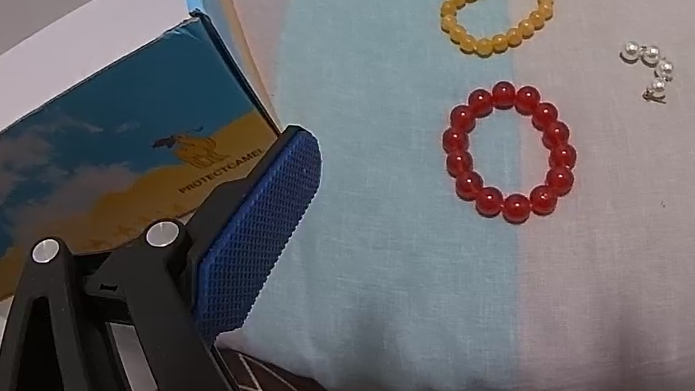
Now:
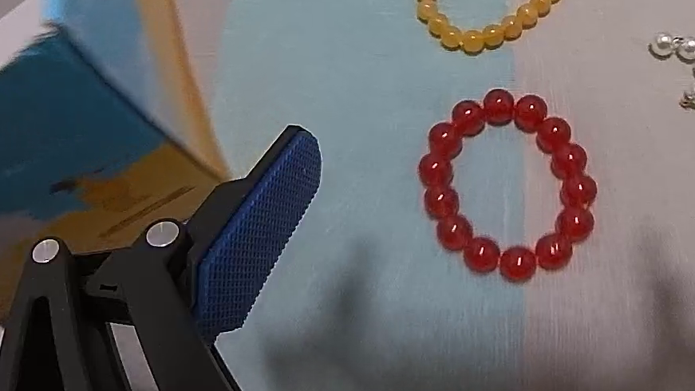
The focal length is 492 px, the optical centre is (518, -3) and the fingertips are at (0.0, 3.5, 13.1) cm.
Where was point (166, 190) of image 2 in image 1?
[243, 151]
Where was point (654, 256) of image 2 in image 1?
[621, 207]
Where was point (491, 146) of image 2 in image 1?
[497, 123]
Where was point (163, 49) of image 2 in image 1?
[240, 46]
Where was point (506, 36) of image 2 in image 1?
[509, 43]
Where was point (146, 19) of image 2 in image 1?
[228, 21]
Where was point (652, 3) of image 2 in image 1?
[625, 20]
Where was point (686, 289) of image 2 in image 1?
[646, 233]
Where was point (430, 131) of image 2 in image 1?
[451, 111]
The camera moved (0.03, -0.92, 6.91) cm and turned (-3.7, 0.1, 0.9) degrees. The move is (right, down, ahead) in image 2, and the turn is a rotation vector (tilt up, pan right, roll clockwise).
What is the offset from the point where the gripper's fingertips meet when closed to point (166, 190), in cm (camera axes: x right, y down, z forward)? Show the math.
Match in image 1: (243, 151)
Lens distortion: too large to triangulate
Estimated depth ≈ 14.1 cm
Right of the camera ≈ -13.4 cm
Down from the camera ≈ 7.4 cm
From the fingertips = (right, down, depth) − fingertips = (-13.4, 7.4, 14.1) − (0.0, 3.5, 13.1) = (-13.4, 3.9, 1.0) cm
Between the fingers? no
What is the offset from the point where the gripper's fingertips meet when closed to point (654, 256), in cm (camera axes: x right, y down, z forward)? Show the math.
Match in image 1: (621, 207)
Lens distortion: too large to triangulate
Estimated depth ≈ 16.4 cm
Right of the camera ≈ 5.2 cm
Down from the camera ≈ 9.9 cm
From the fingertips = (right, down, depth) − fingertips = (5.2, 9.9, 16.4) − (0.0, 3.5, 13.1) = (5.2, 6.4, 3.3) cm
Between the fingers? no
